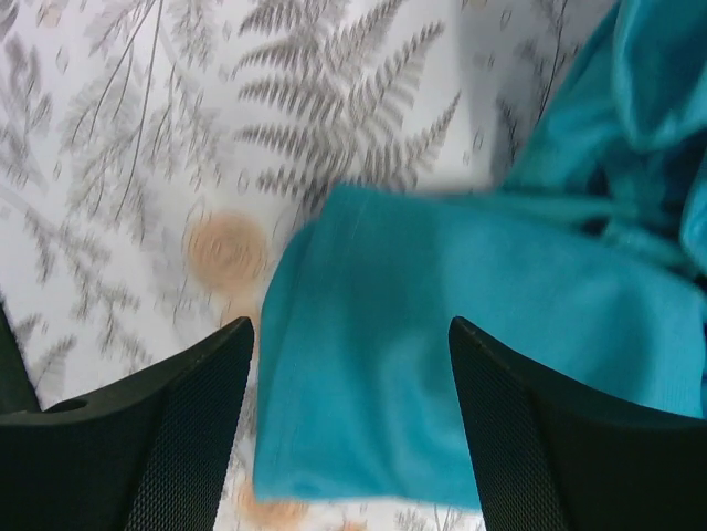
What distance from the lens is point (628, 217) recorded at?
17.2 cm

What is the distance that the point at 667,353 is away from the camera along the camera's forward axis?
0.154 meters

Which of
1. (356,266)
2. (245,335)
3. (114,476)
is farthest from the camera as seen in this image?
(356,266)

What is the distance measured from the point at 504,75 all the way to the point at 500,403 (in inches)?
5.96

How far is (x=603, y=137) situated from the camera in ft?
0.575

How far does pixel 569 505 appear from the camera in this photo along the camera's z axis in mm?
67

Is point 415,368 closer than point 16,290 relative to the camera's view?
Yes

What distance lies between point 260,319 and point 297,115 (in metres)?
0.099

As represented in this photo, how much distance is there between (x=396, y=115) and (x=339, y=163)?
3.3 centimetres

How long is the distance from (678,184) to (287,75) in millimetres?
166

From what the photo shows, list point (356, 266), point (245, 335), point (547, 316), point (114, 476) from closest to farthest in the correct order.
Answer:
point (114, 476) < point (245, 335) < point (547, 316) < point (356, 266)

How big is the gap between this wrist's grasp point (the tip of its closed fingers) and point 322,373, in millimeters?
55

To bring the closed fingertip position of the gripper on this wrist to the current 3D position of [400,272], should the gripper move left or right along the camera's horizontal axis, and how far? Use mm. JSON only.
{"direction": "right", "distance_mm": 21}

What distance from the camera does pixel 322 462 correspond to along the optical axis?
7.87 inches

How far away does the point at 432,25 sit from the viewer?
7.24 inches

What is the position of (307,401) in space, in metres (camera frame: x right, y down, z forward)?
(-0.021, 0.059, 0.197)

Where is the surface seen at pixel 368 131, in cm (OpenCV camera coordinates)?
(0.7, -6.2, 19.5)

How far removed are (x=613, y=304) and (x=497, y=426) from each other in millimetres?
90

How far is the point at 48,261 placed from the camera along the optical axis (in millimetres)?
207

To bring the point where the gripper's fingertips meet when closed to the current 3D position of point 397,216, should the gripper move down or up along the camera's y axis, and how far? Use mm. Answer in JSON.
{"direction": "up", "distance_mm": 41}

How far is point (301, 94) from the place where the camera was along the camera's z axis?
7.48 inches

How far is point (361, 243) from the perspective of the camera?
0.185 metres

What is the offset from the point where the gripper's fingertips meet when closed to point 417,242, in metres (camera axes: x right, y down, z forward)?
(0.027, -0.030, 0.027)

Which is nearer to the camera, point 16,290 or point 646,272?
point 646,272

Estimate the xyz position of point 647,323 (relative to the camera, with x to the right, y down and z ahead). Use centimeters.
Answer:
(10.7, 1.9, 15.6)

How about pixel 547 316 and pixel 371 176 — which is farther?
pixel 371 176
